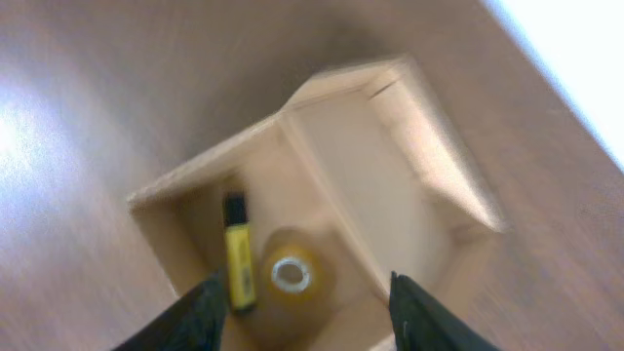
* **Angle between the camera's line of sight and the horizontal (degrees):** 86
